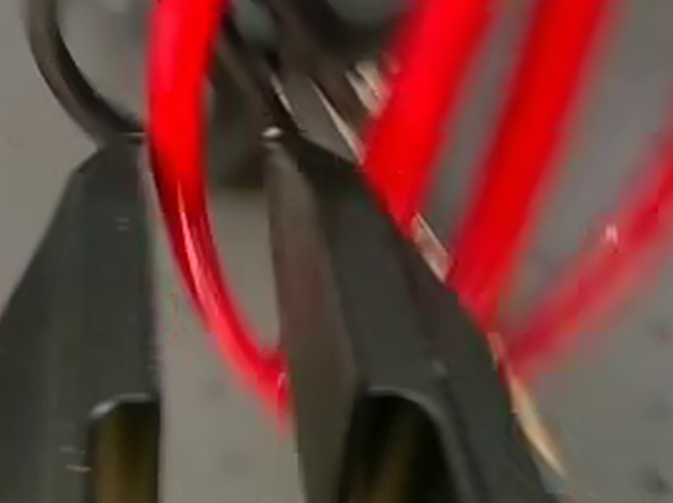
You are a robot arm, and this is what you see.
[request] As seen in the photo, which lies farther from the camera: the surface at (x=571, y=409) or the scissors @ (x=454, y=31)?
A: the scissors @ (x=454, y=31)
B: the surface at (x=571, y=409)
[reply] B
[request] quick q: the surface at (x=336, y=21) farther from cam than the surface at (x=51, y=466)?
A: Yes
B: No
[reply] A
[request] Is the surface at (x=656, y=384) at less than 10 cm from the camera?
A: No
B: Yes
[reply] A
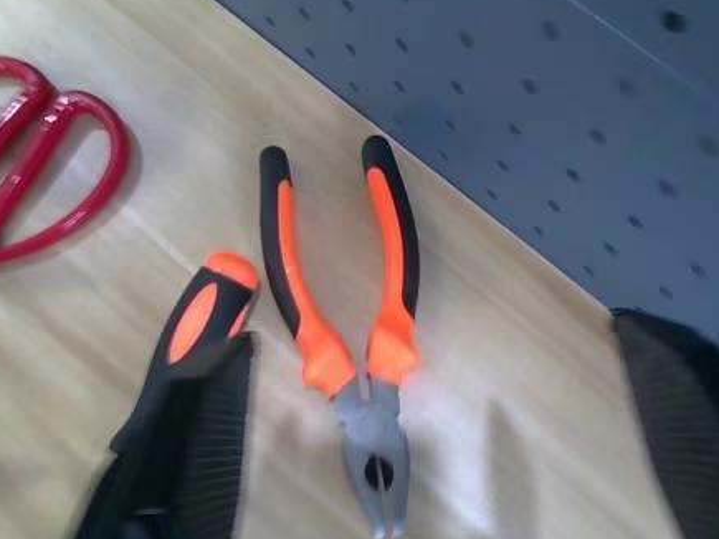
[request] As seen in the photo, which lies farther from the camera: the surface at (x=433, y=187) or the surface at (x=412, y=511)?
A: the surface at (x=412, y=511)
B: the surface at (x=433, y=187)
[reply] B
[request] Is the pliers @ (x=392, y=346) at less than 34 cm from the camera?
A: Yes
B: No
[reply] A
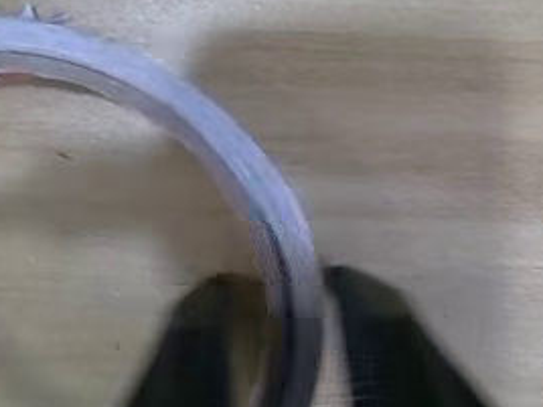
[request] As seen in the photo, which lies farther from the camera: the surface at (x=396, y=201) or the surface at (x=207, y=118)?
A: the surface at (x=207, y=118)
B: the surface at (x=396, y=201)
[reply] B
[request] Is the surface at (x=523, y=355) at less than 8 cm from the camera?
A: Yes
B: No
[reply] B
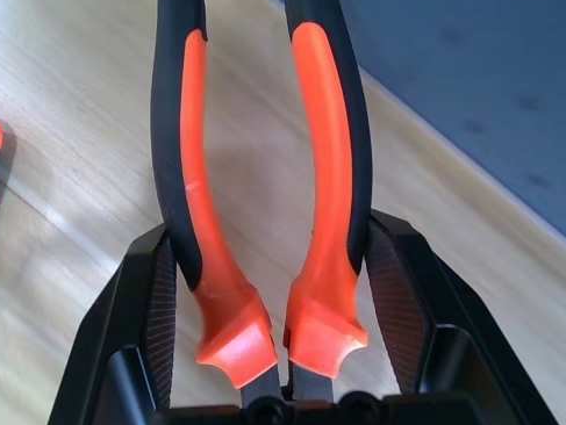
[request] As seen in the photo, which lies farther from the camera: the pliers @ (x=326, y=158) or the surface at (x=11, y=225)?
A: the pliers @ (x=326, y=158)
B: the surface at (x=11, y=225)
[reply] B
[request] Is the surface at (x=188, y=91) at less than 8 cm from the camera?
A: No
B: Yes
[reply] A
